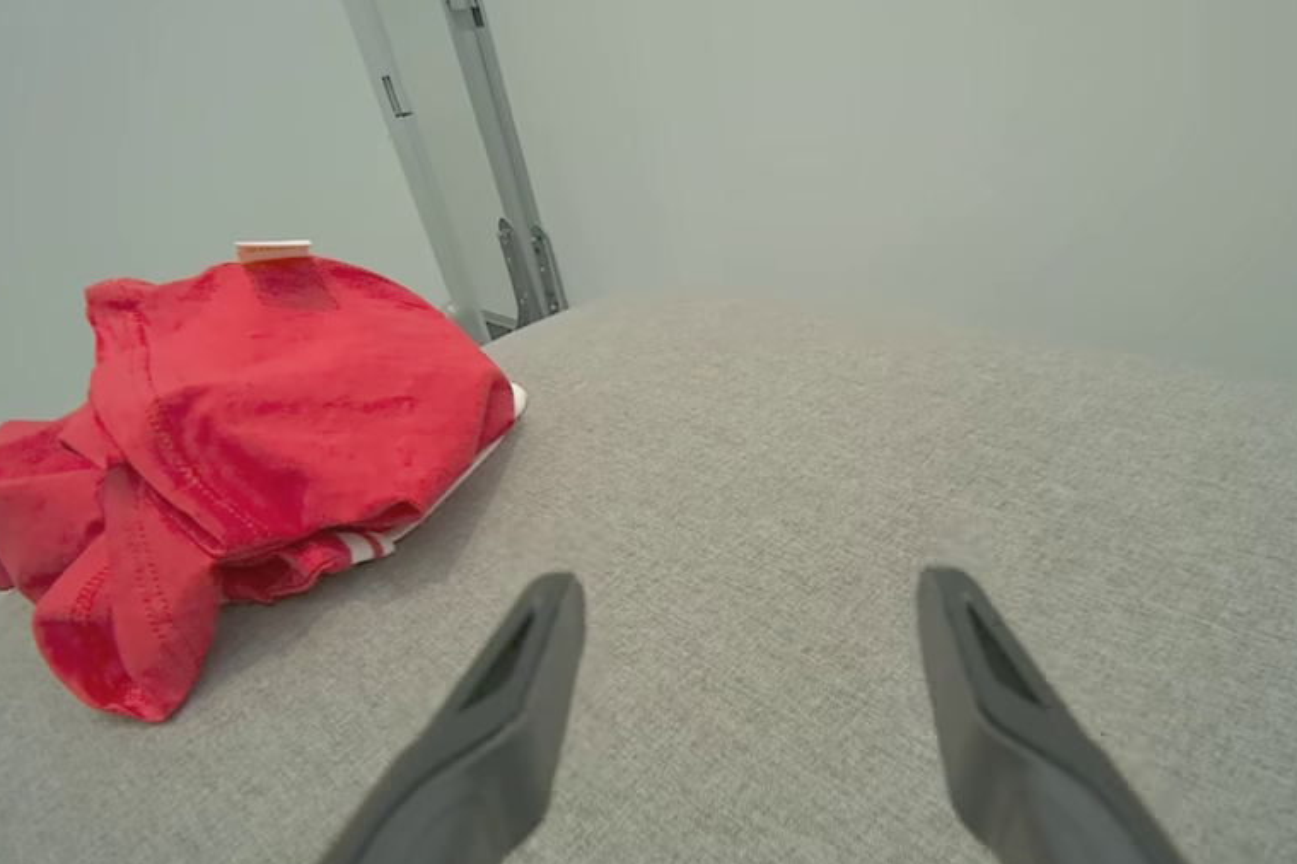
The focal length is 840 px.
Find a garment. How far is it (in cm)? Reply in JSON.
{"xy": [297, 408], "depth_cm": 27.3}
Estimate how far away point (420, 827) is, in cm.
7.2
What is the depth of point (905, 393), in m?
0.335
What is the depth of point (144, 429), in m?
0.250
